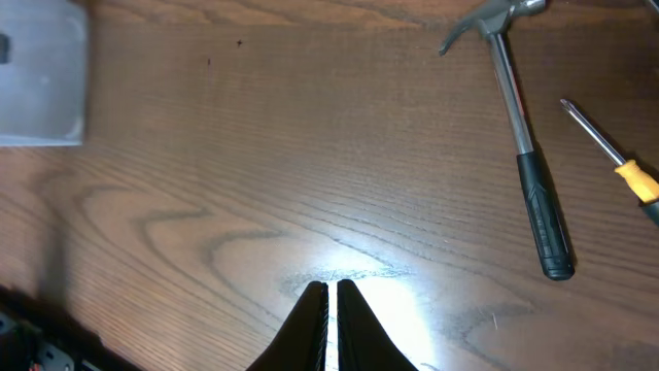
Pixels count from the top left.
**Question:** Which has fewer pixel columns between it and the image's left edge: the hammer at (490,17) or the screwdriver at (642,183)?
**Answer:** the hammer

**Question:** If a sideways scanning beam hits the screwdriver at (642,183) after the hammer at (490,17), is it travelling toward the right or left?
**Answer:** right

